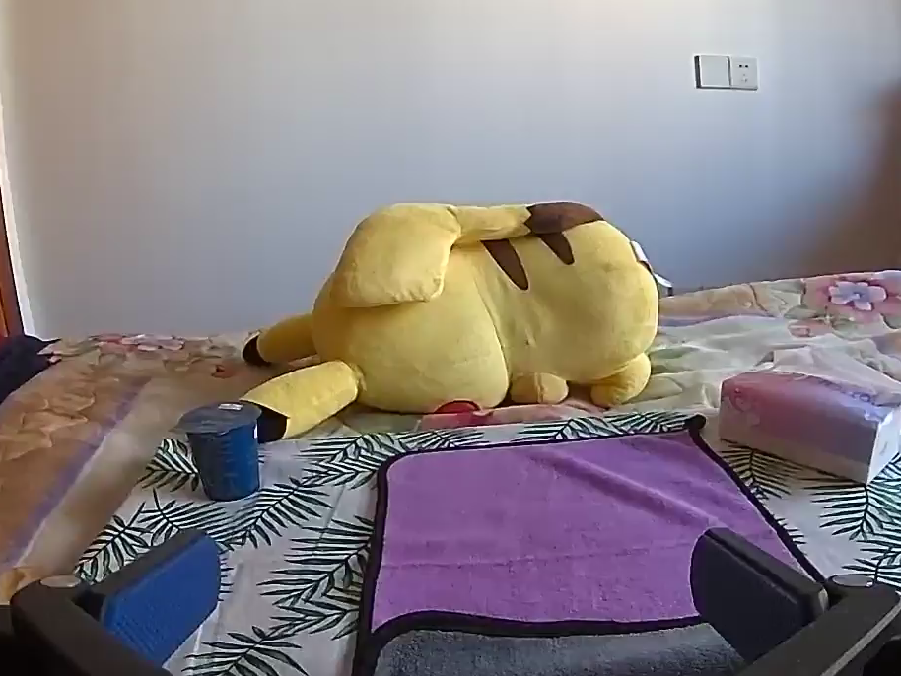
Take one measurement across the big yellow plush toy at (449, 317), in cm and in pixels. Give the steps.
True size: about 20.8 cm
Edges: (439, 205), (457, 400)
Apparent size = sqrt((457 - 439)^2 + (400 - 205)^2) = 196 px
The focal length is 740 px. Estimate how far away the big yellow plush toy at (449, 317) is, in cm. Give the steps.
Depth = focal length * true size / apparent size = 740 * 20.8 / 196 = 78.5 cm
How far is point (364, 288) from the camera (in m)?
0.712
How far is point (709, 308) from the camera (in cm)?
102.8
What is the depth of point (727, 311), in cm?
102.3
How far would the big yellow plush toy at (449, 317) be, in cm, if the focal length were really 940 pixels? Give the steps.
Depth = focal length * true size / apparent size = 940 * 20.8 / 196 = 99.8 cm
